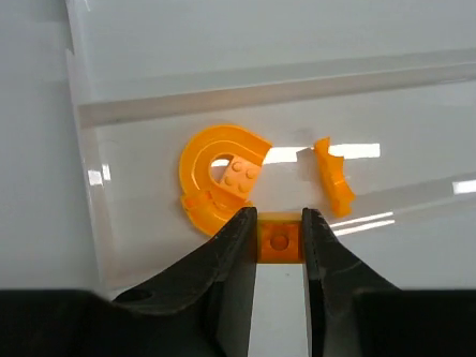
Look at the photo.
Could you tell me the width of the curved orange lego @ 210,203? Answer: 3.7 cm
Figure out the length of the curved orange lego @ 210,203. Answer: 5.5 cm
How far is the curved orange lego @ 210,203 from me, looking through this camera? Answer: 20.9 cm
